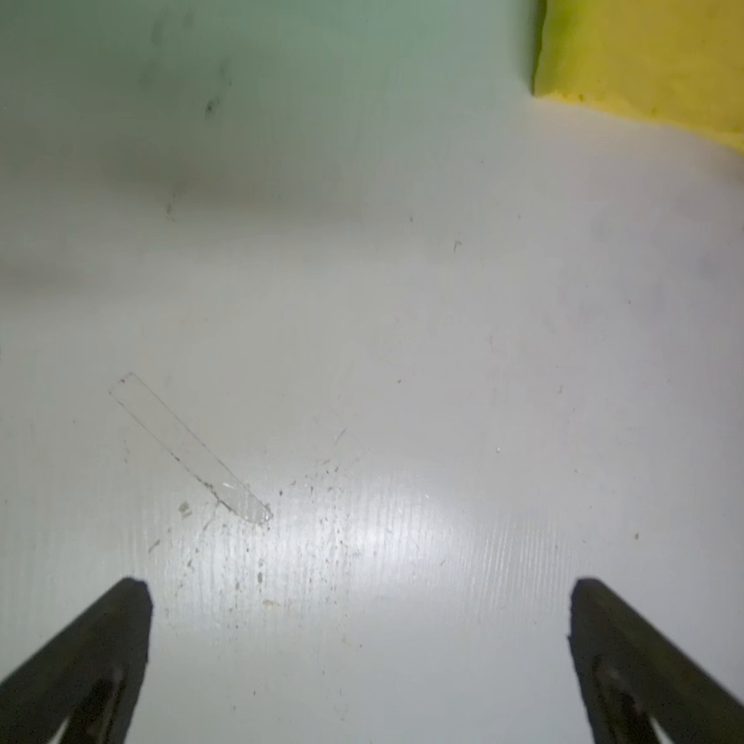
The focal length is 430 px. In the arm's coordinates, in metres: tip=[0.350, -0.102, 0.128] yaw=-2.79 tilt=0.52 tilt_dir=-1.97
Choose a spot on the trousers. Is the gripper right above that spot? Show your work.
Trousers: pixel (732, 76)
Spot straight below the gripper: (266, 452)
Gap right in the image: about 0.255 m
Gap up in the image: about 0.184 m
Image right, in the arm's axes = (cos(yaw), sin(yaw)) = (cos(-2.79), sin(-2.79)) = (-0.939, -0.344)
Image up, in the arm's axes = (-sin(yaw), cos(yaw)) = (0.344, -0.939)
Move = gap right * image right + gap up * image up = 0.255 * (-0.939, -0.344) + 0.184 * (0.344, -0.939) = (-0.176, -0.260) m
Target = tip + move = (0.350, -0.102) + (-0.176, -0.260) = (0.174, -0.362) m
Distance to move = sqrt((-0.176)^2 + (-0.260)^2) = 0.314 m
Lined up (within 0.02 m)? 0.314 >= 0.02, so no
